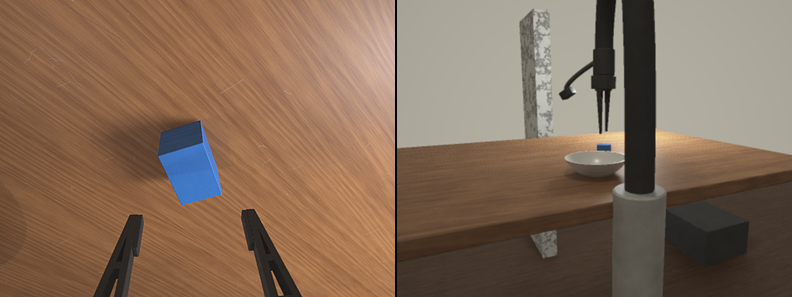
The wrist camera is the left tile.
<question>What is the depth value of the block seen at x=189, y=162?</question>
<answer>16.5 centimetres</answer>
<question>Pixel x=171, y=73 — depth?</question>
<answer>16.6 centimetres</answer>
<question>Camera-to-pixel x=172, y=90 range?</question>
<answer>17.1 centimetres</answer>
